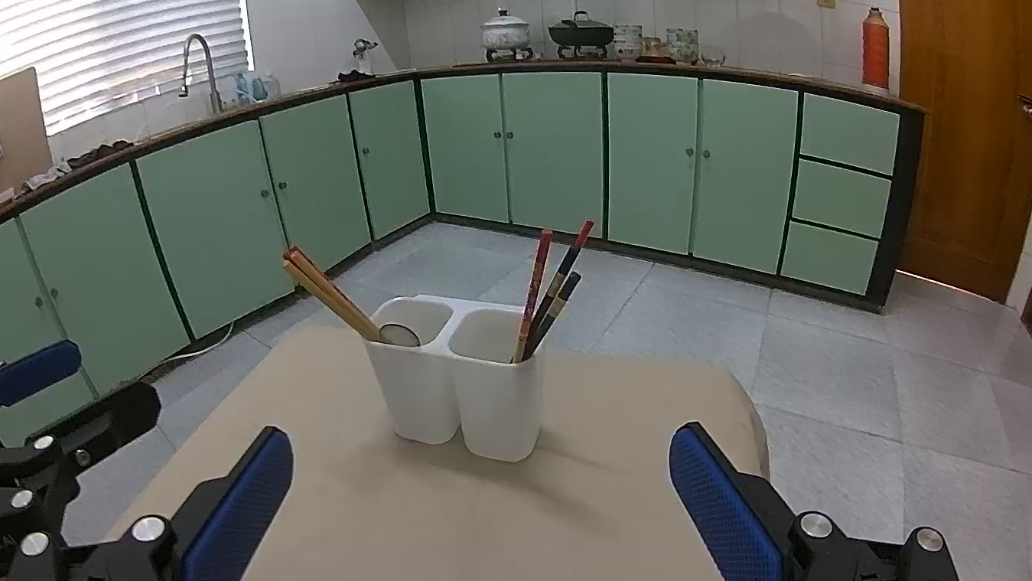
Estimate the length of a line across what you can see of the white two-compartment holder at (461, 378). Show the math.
Physical size ~ 13.9 cm
Edge pixels: (373, 366), (542, 387)
Size in pixels = sqrt((542 - 373)**2 + (387 - 366)**2) = 170 px
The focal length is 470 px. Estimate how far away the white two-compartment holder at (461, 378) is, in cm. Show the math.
Distance from the camera = focal length * physical size / size in pixels = 470 * 13.9 / 170 = 38.4 cm
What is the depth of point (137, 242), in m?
1.19
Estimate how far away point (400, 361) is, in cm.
36.6
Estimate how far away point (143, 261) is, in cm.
121.9
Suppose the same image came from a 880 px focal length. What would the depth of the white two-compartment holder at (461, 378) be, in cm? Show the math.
Distance from the camera = focal length * physical size / size in pixels = 880 * 13.9 / 170 = 72.0 cm
